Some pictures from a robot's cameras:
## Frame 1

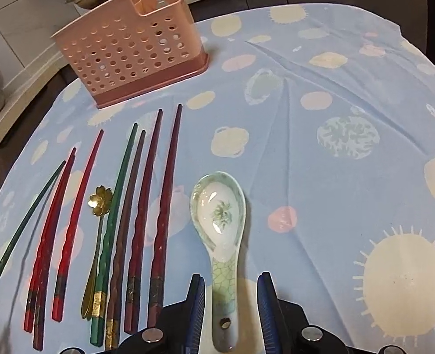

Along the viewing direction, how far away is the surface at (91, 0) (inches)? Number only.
32.1
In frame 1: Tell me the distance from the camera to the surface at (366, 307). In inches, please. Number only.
4.5
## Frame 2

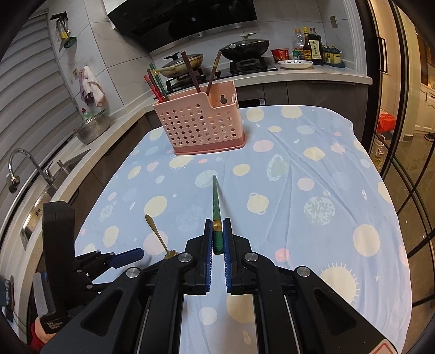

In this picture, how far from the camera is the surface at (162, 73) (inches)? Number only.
35.5
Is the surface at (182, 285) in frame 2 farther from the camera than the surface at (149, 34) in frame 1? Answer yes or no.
no
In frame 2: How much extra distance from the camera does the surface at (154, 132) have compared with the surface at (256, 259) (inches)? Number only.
19.3
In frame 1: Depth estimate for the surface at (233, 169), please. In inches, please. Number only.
8.3
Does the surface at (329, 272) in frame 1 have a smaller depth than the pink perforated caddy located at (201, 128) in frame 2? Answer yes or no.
yes
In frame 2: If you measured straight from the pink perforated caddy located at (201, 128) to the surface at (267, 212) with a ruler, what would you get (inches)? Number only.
8.9
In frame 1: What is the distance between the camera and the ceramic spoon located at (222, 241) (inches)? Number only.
6.4
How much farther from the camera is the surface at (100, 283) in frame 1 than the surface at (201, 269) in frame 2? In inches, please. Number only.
4.1
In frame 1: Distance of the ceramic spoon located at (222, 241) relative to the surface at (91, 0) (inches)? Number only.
43.5
